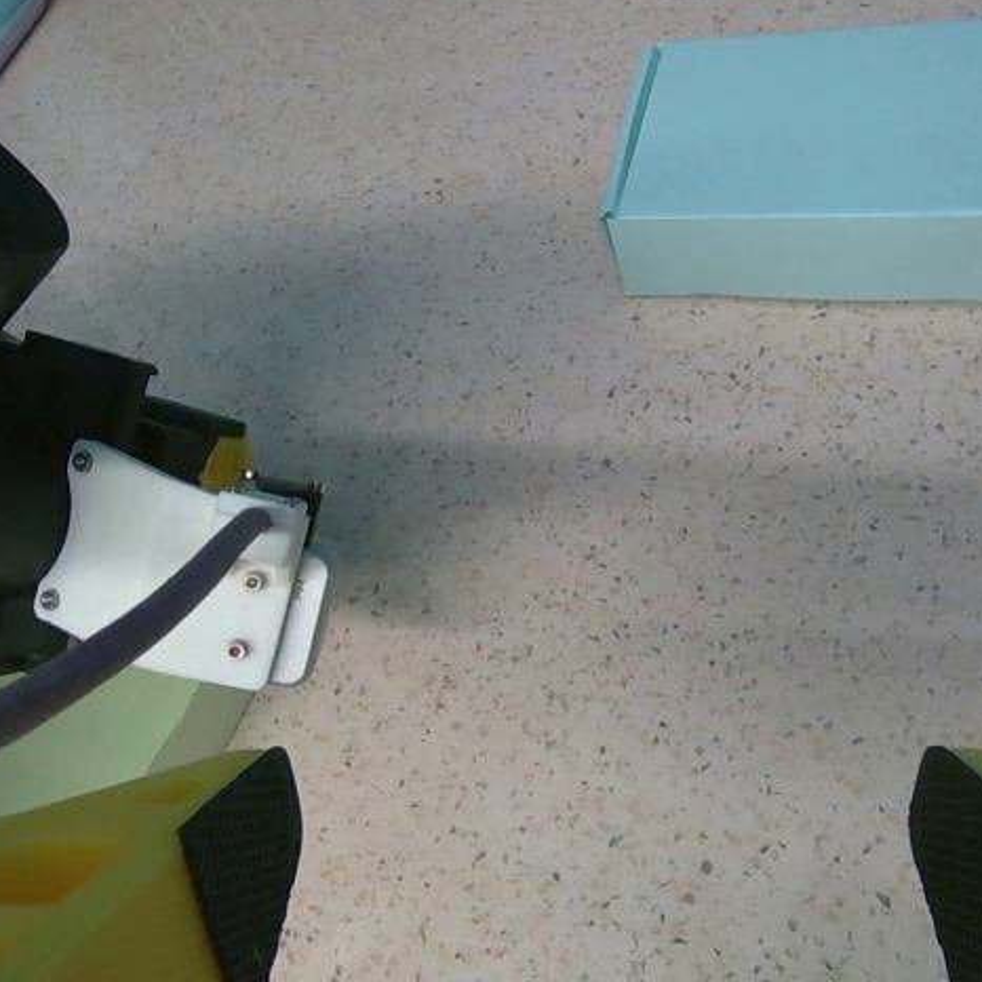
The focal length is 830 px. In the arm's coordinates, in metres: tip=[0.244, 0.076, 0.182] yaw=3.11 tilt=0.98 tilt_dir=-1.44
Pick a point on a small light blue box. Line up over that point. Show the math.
Small light blue box: at (822, 165)
Spot straight below the gripper: (743, 878)
Gap right in the image ≈ 0.055 m
Gap up in the image ≈ 0.232 m
Image right, in the arm's axes = (cos(yaw), sin(yaw)) = (cos(3.11), sin(3.11)) = (-1.000, 0.032)
Image up, in the arm's axes = (-sin(yaw), cos(yaw)) = (-0.032, -1.000)
Move = gap right × image right + gap up × image up = 0.055 × (-1.000, 0.032) + 0.232 × (-0.032, -1.000) = (-0.062, -0.230) m
New position = tip + move = (0.244, 0.076) + (-0.062, -0.230) = (0.182, -0.154) m
Distance to move = √((-0.062)² + (-0.230)²) = 0.238 m
Already lined up (within 0.02 m)? 0.238 ≥ 0.02, so no
